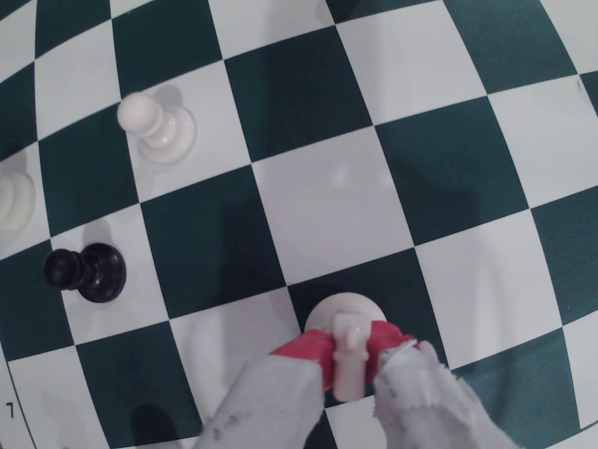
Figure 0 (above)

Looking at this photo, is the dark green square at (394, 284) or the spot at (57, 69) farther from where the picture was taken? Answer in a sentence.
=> Between the dark green square at (394, 284) and the spot at (57, 69), the object deeper in the scene is the spot at (57, 69).
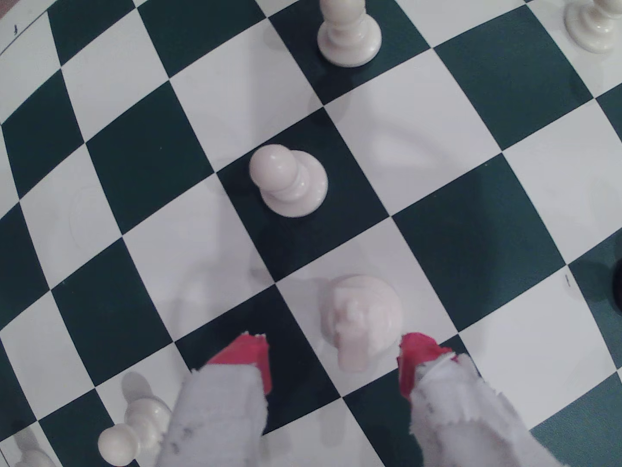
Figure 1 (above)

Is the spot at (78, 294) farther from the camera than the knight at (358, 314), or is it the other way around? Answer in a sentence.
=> Between the spot at (78, 294) and the knight at (358, 314), the object deeper in the scene is the spot at (78, 294).
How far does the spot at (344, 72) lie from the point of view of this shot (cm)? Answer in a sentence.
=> From the viewpoint of this photo, the spot at (344, 72) is 14.5 cm away.
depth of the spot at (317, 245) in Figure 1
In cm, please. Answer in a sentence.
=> The spot at (317, 245) in Figure 1 has a depth from the camera of 14.2 cm.
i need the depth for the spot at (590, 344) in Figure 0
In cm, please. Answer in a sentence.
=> Relative to the camera, the spot at (590, 344) in Figure 0 sits at a depth of 12.6 cm.
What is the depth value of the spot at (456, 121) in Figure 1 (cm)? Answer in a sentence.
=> The spot at (456, 121) in Figure 1 has a depth from the camera of 13.9 cm.
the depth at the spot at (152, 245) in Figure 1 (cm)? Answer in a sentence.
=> Measured from the camera, the spot at (152, 245) in Figure 1 is 15.0 cm away.
